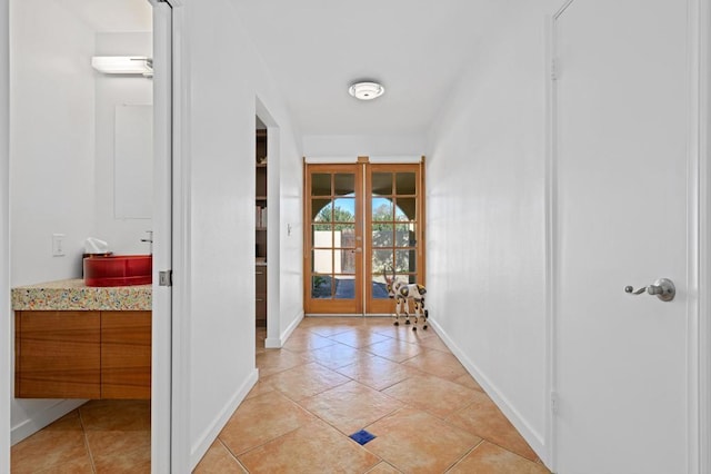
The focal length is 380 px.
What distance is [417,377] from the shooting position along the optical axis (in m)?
2.92

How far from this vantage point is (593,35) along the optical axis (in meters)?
1.45

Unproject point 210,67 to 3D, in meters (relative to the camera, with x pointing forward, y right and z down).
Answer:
(2.03, -0.77, -0.90)

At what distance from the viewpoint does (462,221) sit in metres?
3.34

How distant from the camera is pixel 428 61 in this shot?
3131 millimetres

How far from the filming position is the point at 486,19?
8.18 feet

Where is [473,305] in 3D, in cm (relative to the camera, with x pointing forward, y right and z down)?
(297, 92, 53)

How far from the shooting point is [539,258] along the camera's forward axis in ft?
6.08

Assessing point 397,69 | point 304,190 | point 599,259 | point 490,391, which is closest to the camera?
point 599,259

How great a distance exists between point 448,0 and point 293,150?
2617 millimetres

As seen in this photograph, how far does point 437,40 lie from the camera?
110 inches

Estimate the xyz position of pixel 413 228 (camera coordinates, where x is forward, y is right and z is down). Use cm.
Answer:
(536, 81, -12)

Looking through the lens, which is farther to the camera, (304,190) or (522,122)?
(304,190)

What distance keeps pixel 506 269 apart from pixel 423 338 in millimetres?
1986

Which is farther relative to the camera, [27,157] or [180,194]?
[27,157]

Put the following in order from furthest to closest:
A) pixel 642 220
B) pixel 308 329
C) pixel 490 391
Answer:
pixel 308 329 → pixel 490 391 → pixel 642 220

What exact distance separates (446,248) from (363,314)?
71.6 inches

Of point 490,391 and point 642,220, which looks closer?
point 642,220

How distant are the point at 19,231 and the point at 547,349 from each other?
8.95 feet

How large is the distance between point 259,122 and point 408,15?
7.73ft

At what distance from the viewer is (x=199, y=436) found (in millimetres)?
1845

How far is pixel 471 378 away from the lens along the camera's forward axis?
2.89 meters

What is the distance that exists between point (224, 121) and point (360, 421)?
191cm
